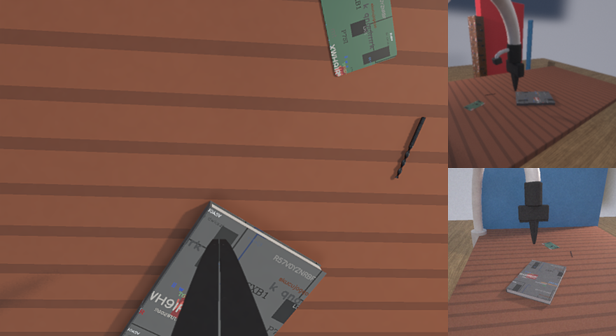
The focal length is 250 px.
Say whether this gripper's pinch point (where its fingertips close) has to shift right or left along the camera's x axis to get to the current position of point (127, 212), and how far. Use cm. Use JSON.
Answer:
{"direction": "left", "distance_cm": 9.0}

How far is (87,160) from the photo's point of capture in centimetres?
22.3

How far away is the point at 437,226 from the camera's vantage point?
25.4 cm

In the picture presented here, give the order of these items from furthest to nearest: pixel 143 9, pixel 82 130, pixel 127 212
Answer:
pixel 127 212 → pixel 82 130 → pixel 143 9

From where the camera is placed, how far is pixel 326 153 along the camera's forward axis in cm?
22.9

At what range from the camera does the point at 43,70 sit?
7.98 inches

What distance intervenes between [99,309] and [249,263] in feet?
0.564

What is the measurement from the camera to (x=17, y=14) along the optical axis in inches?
7.55

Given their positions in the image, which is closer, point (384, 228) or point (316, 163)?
point (316, 163)

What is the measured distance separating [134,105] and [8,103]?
0.106m

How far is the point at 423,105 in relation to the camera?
221 millimetres

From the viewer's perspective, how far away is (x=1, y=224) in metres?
0.236

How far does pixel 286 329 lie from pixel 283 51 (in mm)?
293

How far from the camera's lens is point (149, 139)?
0.220 m

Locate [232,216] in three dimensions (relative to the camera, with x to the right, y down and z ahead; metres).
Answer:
(0.008, 0.047, 0.239)

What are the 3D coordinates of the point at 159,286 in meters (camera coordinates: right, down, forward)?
(-0.064, 0.117, 0.244)

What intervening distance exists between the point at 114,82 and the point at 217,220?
149 mm

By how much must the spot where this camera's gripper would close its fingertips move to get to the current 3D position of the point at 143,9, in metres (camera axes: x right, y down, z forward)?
(-0.061, -0.173, 0.034)

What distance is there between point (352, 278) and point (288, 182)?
134 mm

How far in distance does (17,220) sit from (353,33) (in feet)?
1.136

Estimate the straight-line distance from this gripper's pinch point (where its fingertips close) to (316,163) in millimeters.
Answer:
127

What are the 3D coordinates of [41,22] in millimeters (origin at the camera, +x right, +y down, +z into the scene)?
(-144, -115, 194)

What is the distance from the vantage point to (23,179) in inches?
8.87

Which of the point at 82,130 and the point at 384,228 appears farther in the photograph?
the point at 384,228

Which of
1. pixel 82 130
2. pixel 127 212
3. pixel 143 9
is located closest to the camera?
pixel 143 9
